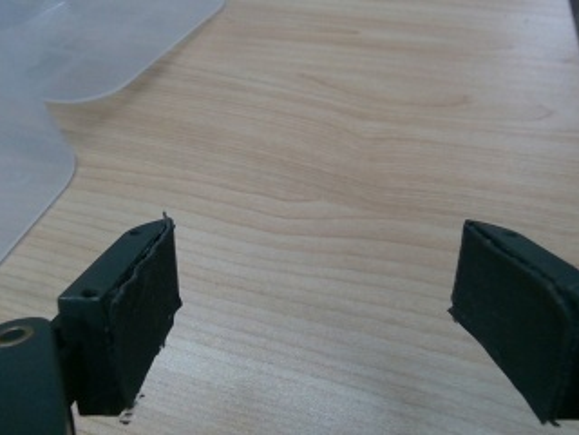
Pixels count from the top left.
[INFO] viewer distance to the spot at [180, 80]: 9.6 inches
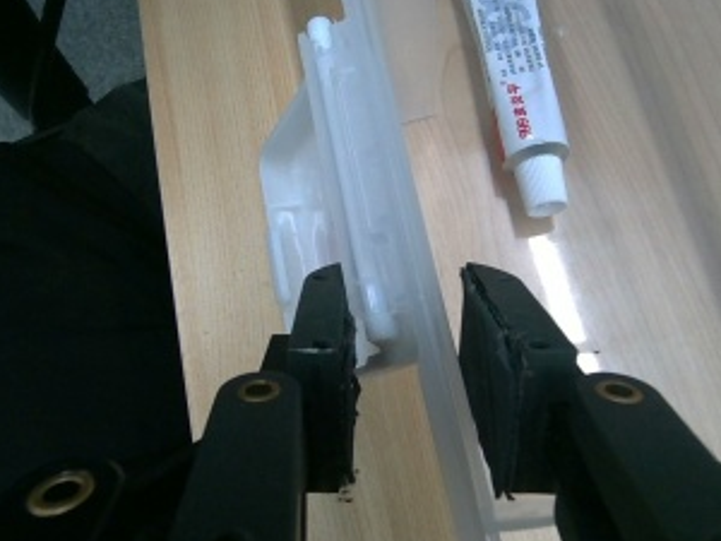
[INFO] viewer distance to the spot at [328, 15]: 8.4 inches
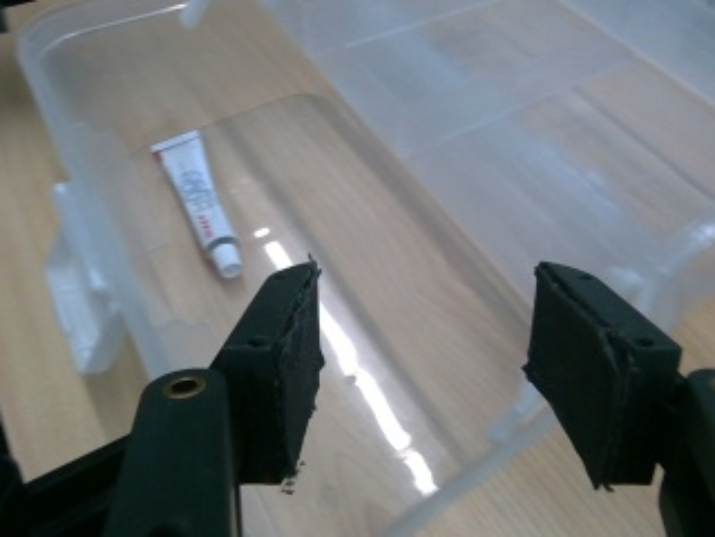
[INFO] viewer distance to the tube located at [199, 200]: 12.3 inches
